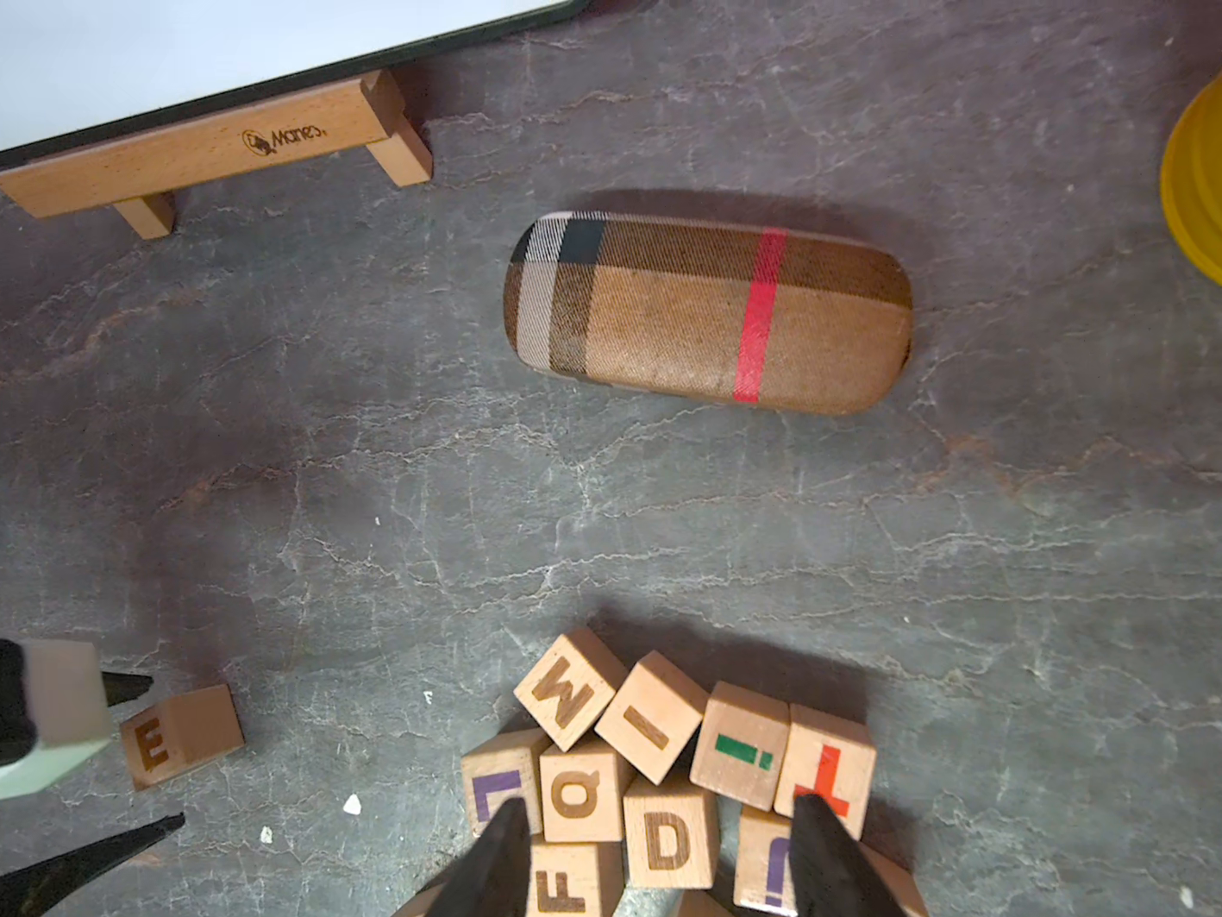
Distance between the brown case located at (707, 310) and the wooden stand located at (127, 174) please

26.9 cm

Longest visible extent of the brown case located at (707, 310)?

15.9 cm

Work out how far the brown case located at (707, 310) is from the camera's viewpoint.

21.4 cm

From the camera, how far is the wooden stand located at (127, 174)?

25.9 cm

